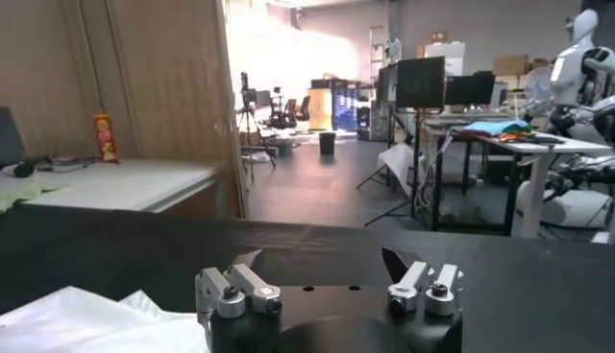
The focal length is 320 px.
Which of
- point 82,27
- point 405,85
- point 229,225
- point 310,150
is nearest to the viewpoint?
point 229,225

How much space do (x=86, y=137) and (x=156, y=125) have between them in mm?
441

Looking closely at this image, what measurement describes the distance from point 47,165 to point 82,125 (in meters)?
0.34

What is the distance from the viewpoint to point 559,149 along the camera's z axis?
1.28 m

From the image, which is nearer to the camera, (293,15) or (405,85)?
(405,85)

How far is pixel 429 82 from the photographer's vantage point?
2046 mm

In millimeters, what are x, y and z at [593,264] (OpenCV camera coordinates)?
(441, 128, 487)

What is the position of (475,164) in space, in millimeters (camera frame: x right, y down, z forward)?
(2076, -215, 3946)

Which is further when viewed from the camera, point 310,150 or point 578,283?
point 310,150

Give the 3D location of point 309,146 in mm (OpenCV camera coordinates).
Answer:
(6, -670, 6006)

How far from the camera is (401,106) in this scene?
2219 millimetres

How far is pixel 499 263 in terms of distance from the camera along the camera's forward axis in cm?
49.9

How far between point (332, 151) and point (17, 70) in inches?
168.42

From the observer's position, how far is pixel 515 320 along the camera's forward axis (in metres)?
0.38

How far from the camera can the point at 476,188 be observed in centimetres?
328.8

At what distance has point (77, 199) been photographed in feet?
3.00

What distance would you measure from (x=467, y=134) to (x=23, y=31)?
91.21 inches

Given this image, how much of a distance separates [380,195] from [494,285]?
284.3 centimetres

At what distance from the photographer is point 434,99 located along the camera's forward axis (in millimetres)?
2040

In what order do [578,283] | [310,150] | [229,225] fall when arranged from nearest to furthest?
[578,283]
[229,225]
[310,150]

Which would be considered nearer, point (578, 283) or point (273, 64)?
point (578, 283)

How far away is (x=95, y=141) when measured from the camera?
1656mm

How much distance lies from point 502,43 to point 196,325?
741.9 centimetres
